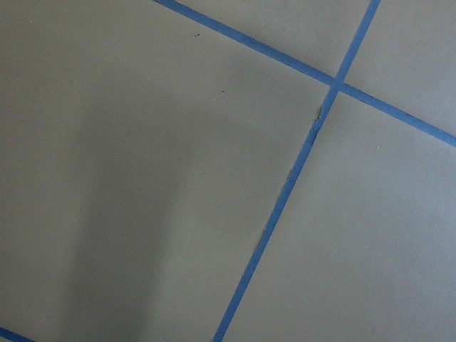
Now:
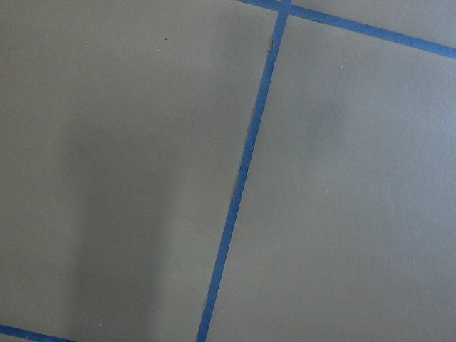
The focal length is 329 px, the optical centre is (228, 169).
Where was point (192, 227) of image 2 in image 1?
[211, 270]
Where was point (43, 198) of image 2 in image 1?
[75, 218]
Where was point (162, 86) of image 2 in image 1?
[210, 134]
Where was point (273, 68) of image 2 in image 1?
[316, 137]
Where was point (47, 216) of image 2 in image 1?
[76, 235]
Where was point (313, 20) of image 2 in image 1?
[360, 100]
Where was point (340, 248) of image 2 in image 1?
[346, 314]
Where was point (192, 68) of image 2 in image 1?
[241, 123]
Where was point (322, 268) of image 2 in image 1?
[326, 329]
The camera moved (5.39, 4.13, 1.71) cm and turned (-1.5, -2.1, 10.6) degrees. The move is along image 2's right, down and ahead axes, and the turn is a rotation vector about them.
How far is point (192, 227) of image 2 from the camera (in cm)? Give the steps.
Match in image 1: (211, 270)
Lens distortion: small
Without the rotation = (211, 270) rotated by (1.5, 2.1, -10.6) degrees = (241, 261)
Disparity in x = 241 − 192 = 49 px
Pixels from centre = 241 − 228 = 13 px
Depth = (focal length × move right − pixels from centre × move ahead) ÷ disparity = (329 × 5.39 − 13 × 1.71) ÷ 49 = (1773.31 − 22.23) ÷ 49 = 1751.08 ÷ 49 = 35.7 cm
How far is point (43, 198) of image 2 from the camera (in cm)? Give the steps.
Match in image 1: (75, 218)
Lens distortion: small
Without the rotation = (75, 218) rotated by (1.5, 2.1, -10.6) degrees = (101, 234)
Disparity in x = 101 − 43 = 58 px
Pixels from centre = 101 − 228 = -127 px
Depth = (focal length × move right − pixels from centre × move ahead) ÷ disparity = (329 × 5.39 − (-127) × 1.71) ÷ 58 = (1773.31 − (-217.17)) ÷ 58 = 1990.48 ÷ 58 = 34.3 cm
